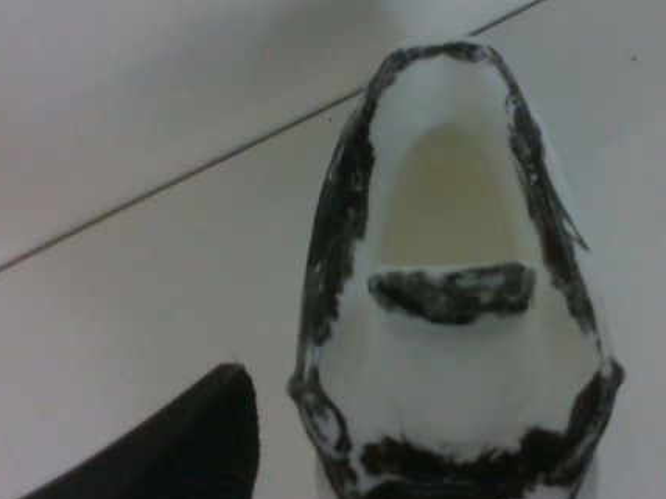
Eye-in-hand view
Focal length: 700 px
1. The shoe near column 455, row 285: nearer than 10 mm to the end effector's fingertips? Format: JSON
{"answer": false}
